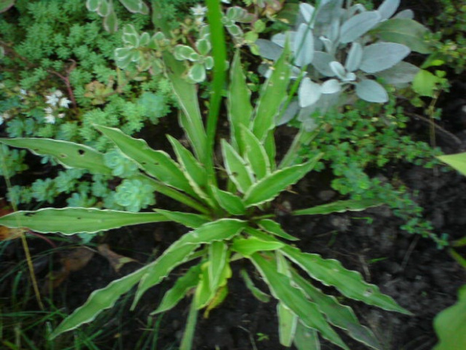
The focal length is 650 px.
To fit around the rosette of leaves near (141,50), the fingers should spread 4.3 cm.
